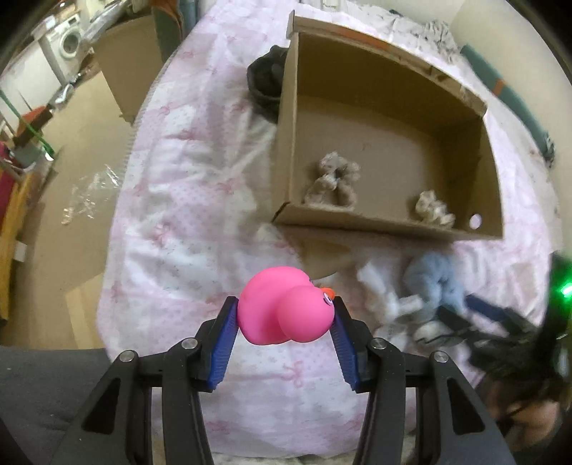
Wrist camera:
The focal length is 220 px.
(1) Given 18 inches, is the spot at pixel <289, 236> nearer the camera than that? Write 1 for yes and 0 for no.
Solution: 1
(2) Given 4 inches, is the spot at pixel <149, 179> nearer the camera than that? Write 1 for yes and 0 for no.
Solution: 0
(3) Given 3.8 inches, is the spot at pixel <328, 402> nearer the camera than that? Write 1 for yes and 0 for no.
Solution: 0
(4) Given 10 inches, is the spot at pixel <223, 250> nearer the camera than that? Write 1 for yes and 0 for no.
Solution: 1
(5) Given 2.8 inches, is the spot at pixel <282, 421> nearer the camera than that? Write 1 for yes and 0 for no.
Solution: 0
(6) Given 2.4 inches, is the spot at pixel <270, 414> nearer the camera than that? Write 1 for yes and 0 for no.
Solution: 0
